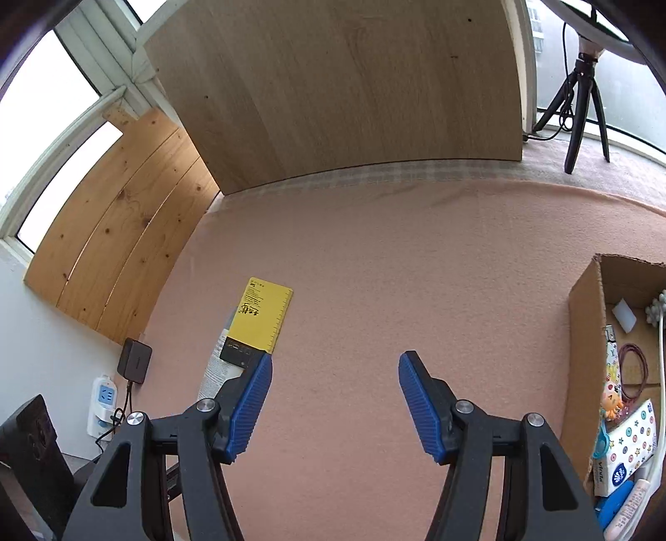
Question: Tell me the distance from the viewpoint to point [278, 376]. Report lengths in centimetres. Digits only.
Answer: 23.5

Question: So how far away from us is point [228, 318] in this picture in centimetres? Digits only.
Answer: 29.8

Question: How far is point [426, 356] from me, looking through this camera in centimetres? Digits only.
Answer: 19.5

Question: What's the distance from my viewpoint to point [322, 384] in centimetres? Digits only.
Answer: 21.6

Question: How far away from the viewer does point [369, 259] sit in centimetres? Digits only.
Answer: 26.4

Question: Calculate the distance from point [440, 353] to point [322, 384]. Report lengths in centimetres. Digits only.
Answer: 10.4

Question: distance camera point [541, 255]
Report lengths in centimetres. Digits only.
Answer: 19.1

